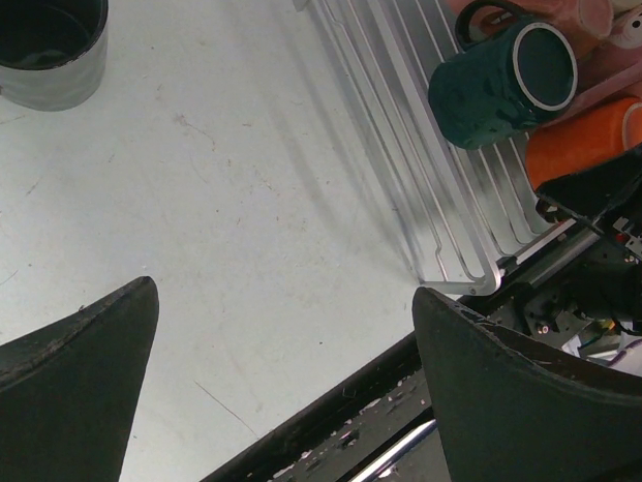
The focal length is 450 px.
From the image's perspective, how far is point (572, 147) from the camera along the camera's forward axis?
0.425 m

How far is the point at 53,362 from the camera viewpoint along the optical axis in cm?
8.1

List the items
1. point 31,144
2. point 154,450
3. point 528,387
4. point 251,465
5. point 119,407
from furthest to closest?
point 251,465, point 154,450, point 31,144, point 119,407, point 528,387

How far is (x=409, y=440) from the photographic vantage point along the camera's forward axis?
0.430m

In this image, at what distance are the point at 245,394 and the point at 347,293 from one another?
128 millimetres

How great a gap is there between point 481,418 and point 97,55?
11.56 inches

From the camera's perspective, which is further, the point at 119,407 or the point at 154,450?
the point at 154,450

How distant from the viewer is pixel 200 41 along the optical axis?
0.366 meters

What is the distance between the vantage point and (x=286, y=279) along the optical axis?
1.272ft

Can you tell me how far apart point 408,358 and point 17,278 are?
0.349m

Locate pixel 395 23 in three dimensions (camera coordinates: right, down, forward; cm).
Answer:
(7.2, -21.5, 44.4)

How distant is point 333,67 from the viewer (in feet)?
1.378

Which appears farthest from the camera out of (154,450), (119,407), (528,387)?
(154,450)

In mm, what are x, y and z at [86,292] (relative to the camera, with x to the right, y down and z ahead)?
(-175, 38, 317)

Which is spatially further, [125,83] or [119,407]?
[125,83]

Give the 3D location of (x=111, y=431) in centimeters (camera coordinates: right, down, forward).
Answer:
(-5.3, 4.8, 10.8)

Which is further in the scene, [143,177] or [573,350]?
[573,350]

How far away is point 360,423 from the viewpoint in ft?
1.343

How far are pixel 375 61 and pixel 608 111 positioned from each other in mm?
209

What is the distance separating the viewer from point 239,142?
0.376 metres

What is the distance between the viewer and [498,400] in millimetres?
91

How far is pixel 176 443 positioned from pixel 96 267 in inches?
5.94
